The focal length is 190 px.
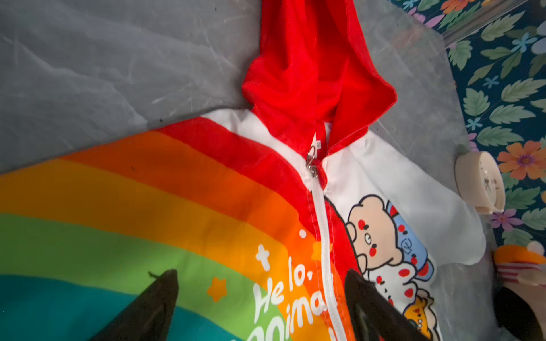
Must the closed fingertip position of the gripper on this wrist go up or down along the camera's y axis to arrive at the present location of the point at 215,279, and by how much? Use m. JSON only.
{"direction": "down", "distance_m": 0.029}

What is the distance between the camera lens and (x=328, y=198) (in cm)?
22.8

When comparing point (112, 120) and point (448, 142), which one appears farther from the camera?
point (448, 142)

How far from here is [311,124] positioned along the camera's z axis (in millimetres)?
228

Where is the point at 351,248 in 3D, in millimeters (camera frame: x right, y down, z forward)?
(104, 88, 231)

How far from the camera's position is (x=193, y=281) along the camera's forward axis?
0.143m

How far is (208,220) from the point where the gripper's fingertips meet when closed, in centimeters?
8.1

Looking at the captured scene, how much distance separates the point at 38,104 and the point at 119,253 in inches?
4.60

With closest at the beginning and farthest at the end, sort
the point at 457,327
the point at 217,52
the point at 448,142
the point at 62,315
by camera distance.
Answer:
the point at 62,315, the point at 217,52, the point at 457,327, the point at 448,142

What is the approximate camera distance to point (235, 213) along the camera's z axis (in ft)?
0.555

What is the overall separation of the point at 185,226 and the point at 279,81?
0.545 ft

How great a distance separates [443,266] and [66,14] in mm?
575

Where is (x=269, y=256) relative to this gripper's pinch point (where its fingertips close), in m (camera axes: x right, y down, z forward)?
(0.004, 0.023, 0.079)

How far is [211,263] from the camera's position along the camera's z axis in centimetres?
15.2

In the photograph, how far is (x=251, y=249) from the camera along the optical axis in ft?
0.553

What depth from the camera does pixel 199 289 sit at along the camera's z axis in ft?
0.468

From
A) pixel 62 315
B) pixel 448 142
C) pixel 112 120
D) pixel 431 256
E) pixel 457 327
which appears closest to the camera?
pixel 62 315

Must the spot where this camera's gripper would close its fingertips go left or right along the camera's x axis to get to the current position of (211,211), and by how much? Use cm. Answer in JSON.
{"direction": "left", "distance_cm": 4.6}

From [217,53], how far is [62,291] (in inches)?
8.76

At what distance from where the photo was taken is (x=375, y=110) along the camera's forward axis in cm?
24.2

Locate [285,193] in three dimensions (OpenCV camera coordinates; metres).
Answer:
(0.021, 0.022, 0.198)

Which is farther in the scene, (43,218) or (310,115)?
(310,115)

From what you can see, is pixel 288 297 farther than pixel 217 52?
No

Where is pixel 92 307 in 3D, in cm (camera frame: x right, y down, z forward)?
(-10.7, 7.9, 11.7)

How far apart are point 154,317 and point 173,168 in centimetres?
10.5

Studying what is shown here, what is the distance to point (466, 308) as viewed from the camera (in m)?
0.344

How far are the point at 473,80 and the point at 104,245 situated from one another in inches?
33.73
